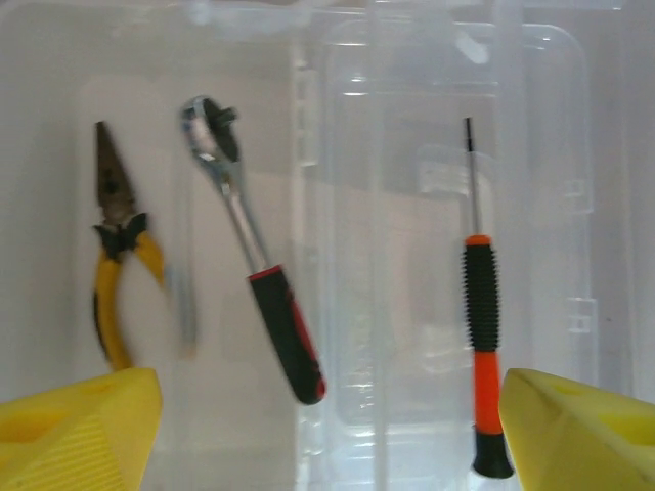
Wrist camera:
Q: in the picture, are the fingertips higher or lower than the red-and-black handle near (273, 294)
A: In the picture, the fingertips appear lower than the red-and-black handle near (273, 294).
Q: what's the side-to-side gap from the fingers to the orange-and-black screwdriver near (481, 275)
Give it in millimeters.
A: Probably 60 mm right.
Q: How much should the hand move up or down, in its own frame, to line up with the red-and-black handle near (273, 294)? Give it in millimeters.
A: For the arm to point straight at the red-and-black handle near (273, 294), its up/down shift in gripper coordinates is 29 mm down.
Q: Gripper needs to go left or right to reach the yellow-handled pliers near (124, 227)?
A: Left, no doubt.
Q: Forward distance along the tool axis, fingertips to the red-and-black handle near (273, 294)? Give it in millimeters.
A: That'd be 84 mm.
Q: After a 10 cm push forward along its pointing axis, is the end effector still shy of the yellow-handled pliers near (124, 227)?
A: Yes
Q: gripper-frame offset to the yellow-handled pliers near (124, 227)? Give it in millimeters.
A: The gripper should go 130 mm left, 31 mm down and 160 mm forward.
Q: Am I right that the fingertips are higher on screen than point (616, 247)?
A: No.
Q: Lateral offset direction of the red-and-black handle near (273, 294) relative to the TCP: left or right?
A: Hmm, left.
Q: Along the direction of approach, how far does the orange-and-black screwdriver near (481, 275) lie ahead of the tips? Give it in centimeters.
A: 6.9 cm or so.
